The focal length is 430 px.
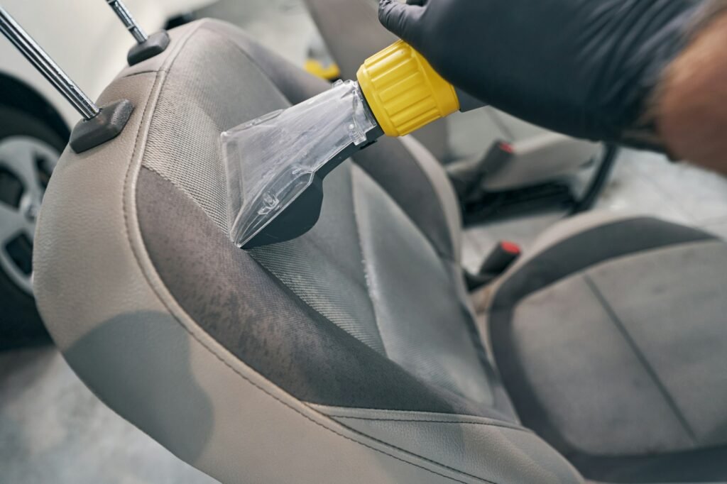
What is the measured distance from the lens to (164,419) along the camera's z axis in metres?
0.34

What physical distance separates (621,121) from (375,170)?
1.54 ft

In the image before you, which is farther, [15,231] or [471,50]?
[15,231]

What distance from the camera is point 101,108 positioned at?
40cm

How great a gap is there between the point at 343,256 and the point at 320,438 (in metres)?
0.24

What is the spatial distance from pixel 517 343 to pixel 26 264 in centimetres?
128

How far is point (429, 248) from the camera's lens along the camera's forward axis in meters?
0.80

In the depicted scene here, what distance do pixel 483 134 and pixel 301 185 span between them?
1.07m

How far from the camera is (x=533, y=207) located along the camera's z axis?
59.2 inches

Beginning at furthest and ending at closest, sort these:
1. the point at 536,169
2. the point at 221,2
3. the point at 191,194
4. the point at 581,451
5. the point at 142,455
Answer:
the point at 221,2 > the point at 536,169 > the point at 142,455 > the point at 581,451 > the point at 191,194

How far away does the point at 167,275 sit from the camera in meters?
0.32

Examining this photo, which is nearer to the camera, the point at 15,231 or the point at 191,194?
the point at 191,194

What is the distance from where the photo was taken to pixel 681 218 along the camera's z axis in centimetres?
149

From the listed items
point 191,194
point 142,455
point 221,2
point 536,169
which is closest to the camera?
point 191,194

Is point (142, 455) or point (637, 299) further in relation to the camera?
point (142, 455)

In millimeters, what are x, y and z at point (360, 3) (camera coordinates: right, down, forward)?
(-7, -487, 882)

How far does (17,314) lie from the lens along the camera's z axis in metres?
1.17

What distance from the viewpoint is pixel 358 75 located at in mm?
385

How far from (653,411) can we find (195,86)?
82cm

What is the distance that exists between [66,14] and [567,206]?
5.18ft

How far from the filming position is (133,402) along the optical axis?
0.34 m

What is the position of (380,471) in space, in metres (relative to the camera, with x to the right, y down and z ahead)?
(0.02, 0.20, 0.38)

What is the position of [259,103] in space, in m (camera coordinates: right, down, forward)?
(-0.13, -0.17, 0.54)
